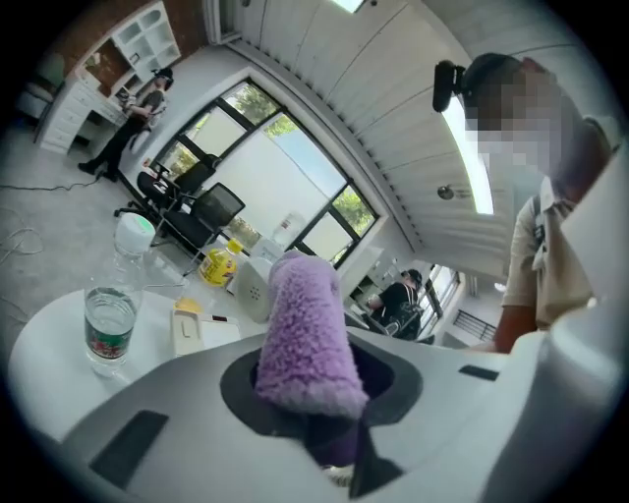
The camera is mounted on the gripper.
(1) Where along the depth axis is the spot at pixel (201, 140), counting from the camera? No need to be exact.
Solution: Roughly 1.6 metres.
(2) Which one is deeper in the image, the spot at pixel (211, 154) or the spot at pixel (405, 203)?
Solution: The spot at pixel (405, 203).
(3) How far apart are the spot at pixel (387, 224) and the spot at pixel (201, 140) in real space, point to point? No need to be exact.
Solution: Roughly 3.6 metres.
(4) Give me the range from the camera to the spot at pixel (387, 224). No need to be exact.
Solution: Roughly 2.7 metres.
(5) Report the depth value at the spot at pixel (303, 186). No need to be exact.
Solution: Roughly 2.3 metres.
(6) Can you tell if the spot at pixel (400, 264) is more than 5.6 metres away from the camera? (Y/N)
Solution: N.
